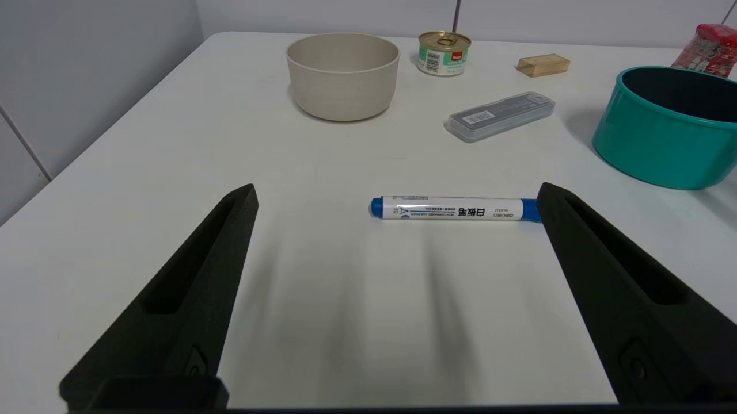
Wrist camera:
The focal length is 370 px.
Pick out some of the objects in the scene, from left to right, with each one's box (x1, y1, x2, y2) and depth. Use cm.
- beige bowl: [286, 33, 400, 121], 32.6 cm
- whiteboard marker: [371, 195, 541, 223], 26.1 cm
- tin can: [417, 31, 472, 76], 44.7 cm
- gray plastic case: [446, 91, 555, 143], 34.9 cm
- wooden block: [516, 53, 570, 78], 46.8 cm
- teal bowl: [593, 67, 737, 190], 27.4 cm

